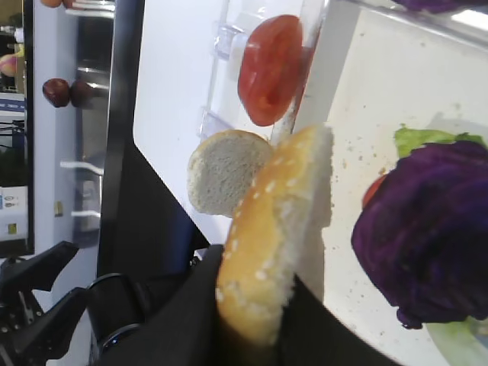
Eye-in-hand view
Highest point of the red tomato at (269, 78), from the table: 6.4 cm
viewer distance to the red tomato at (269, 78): 28.1 cm
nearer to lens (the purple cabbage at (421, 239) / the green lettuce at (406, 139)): the purple cabbage
